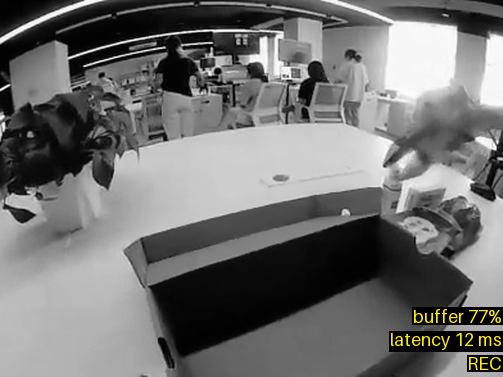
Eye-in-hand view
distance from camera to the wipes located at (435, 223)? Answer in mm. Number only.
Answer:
390
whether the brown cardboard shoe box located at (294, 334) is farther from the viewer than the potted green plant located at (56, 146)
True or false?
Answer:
false
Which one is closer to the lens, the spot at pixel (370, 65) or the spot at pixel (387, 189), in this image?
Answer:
spot at pixel (387, 189)
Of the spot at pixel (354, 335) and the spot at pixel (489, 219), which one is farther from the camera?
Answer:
spot at pixel (489, 219)
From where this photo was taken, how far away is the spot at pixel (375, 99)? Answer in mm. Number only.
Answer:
3813
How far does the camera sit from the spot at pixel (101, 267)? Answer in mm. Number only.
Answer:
380
